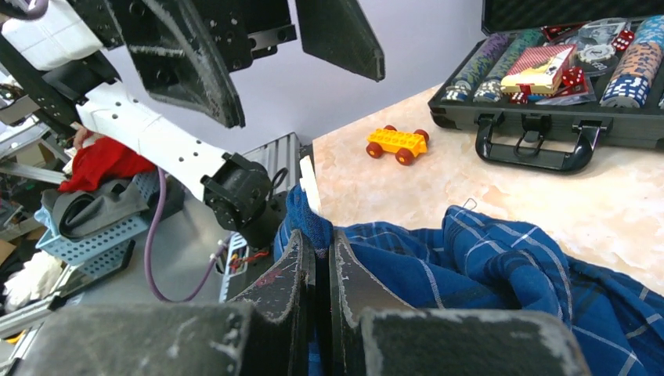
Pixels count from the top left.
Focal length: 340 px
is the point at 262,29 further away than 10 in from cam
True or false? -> False.
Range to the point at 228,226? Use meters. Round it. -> It's about 0.48 m away.
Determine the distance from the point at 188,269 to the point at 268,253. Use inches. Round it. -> Estimated: 7 in.
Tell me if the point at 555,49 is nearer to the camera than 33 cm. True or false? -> False.
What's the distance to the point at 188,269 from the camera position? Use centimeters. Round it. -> Roughly 58 cm from the viewpoint.
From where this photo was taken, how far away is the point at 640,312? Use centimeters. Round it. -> I'd say 25 cm.
